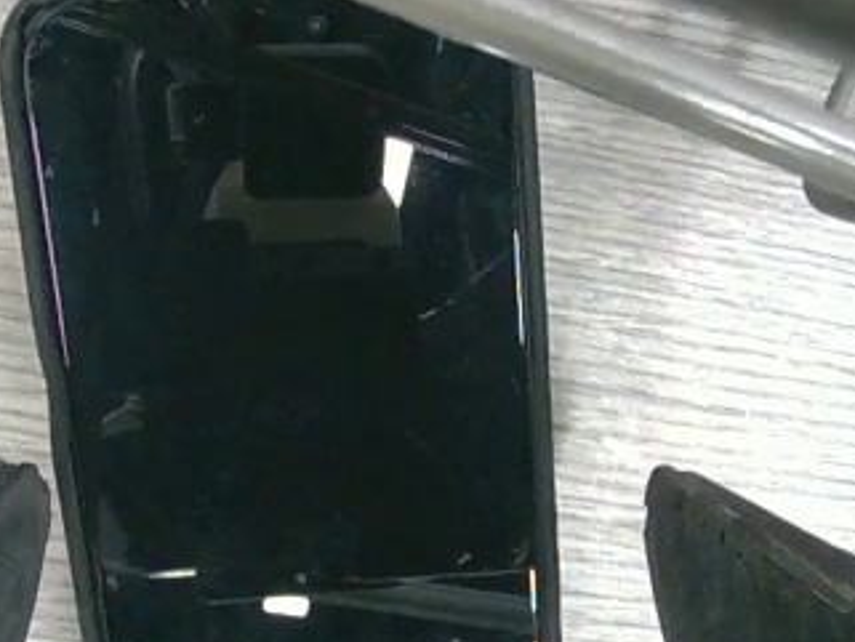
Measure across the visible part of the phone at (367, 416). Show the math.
Physical span ~ 7.7 cm
Endpoints: (54, 448), (547, 399)
Span in pixels = sqrt((547 - 54)**2 + (448 - 399)**2) = 495 px
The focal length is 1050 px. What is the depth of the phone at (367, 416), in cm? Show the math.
Distance from the camera = focal length * physical span / span in pixels = 1050 * 7.7 / 495 = 16.3 cm
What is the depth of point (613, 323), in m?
0.172
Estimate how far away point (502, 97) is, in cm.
15.5
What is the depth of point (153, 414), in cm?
15.9
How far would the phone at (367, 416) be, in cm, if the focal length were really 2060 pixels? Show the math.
Distance from the camera = focal length * physical span / span in pixels = 2060 * 7.7 / 495 = 32.0 cm
